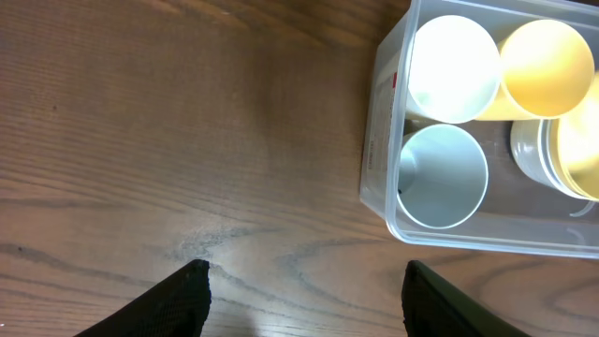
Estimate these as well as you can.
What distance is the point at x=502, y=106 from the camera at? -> 9 inches
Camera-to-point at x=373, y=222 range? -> 12 inches
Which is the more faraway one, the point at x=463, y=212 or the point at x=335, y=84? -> the point at x=335, y=84
